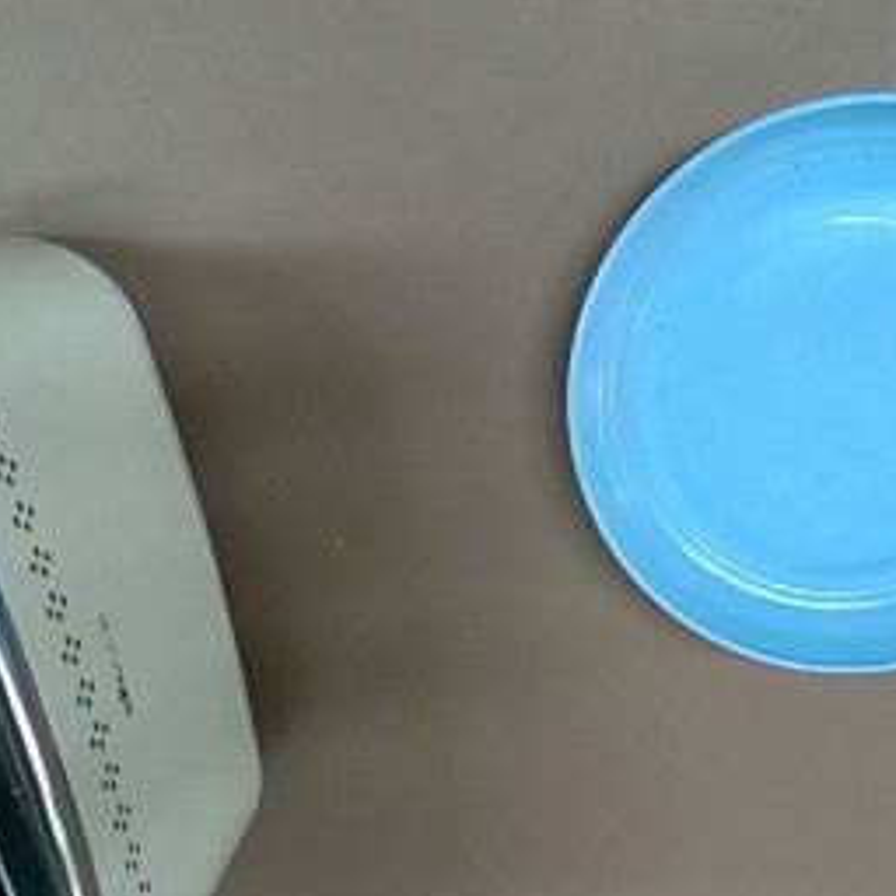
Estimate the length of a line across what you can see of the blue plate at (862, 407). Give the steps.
True span ≈ 19.9 cm
Opposite edges: (866, 96), (866, 670)
Span in the image = 670 - 96 = 574 px
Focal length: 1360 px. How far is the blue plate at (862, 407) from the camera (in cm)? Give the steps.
Distance from the camera = focal length * true span / span in the image = 1360 * 19.9 / 574 = 47.1 cm
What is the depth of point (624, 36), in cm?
45.0
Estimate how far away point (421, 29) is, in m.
0.454
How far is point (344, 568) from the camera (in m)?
0.520
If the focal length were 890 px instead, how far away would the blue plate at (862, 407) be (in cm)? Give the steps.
Distance from the camera = focal length * true span / span in the image = 890 * 19.9 / 574 = 30.9 cm
